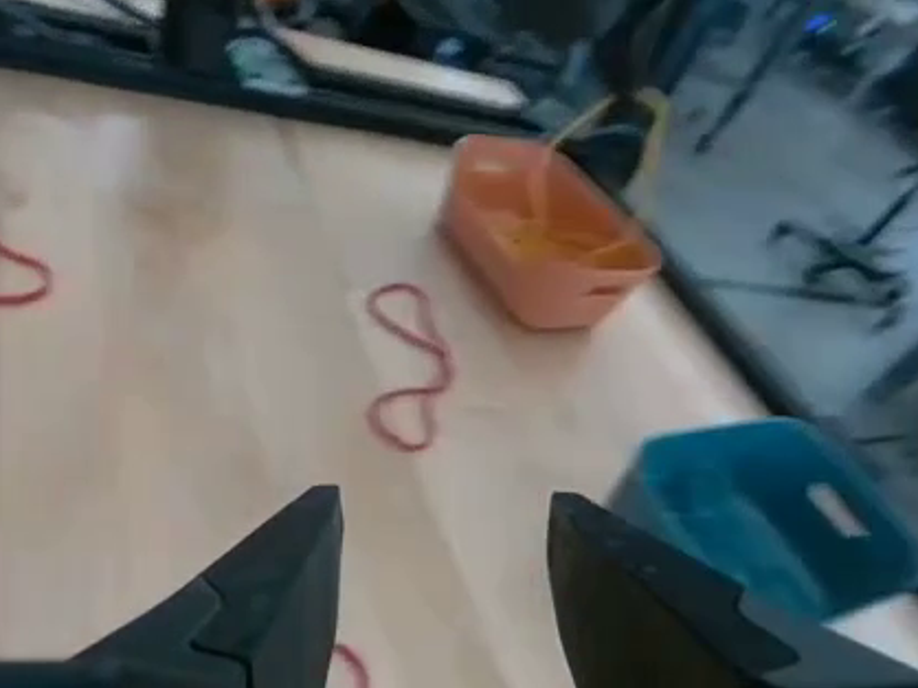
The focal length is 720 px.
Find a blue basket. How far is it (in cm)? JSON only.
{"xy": [723, 486], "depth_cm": 39.3}
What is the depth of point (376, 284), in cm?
45.5
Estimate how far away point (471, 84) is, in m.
0.742
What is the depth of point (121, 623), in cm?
25.4
